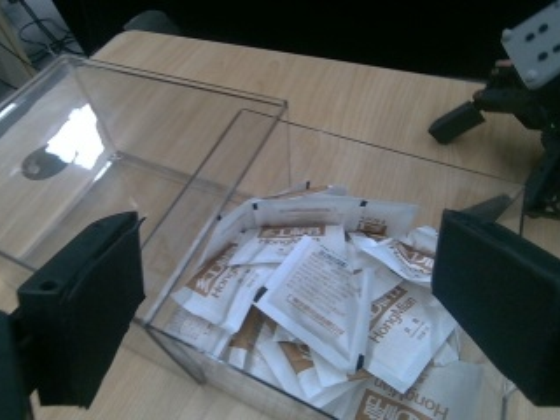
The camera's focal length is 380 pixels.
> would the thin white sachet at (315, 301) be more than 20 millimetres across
yes
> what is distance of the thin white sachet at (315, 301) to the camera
7.6 inches
